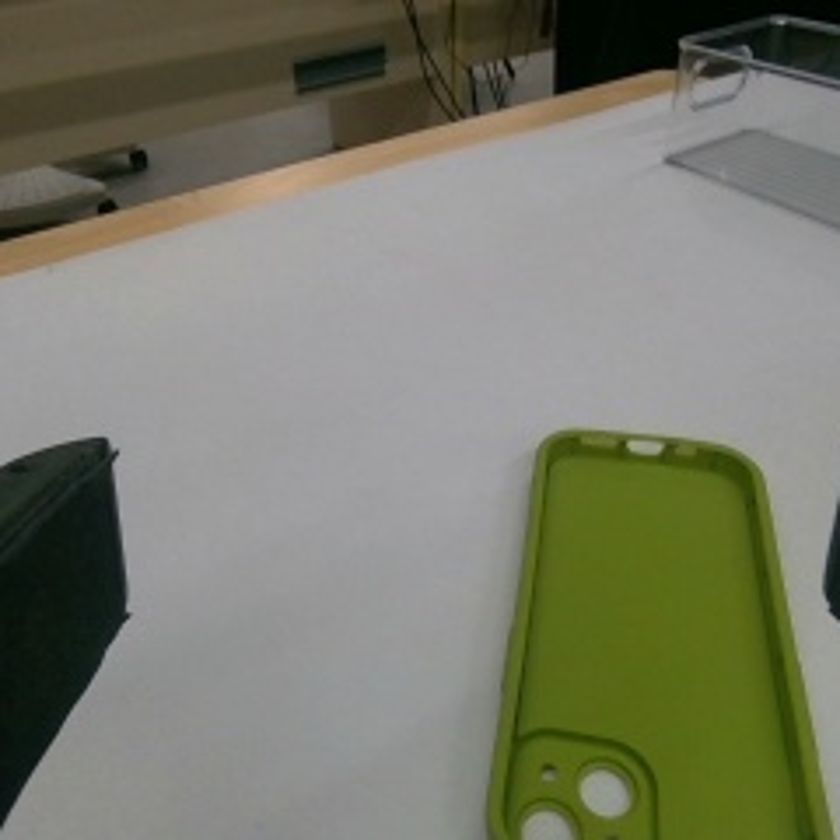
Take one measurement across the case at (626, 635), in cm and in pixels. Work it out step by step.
Actual size ≈ 7.9 cm
Opposite edges: (512, 635), (792, 635)
Size in the image = 792 − 512 = 280 px
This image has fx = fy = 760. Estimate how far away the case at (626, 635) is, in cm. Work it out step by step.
Depth = focal length × actual size / size in the image = 760 × 7.9 / 280 = 21.4 cm
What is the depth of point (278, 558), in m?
0.251
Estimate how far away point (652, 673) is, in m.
0.212
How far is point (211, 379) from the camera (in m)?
0.330
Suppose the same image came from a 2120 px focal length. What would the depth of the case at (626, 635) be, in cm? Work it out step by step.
Depth = focal length × actual size / size in the image = 2120 × 7.9 / 280 = 59.8 cm
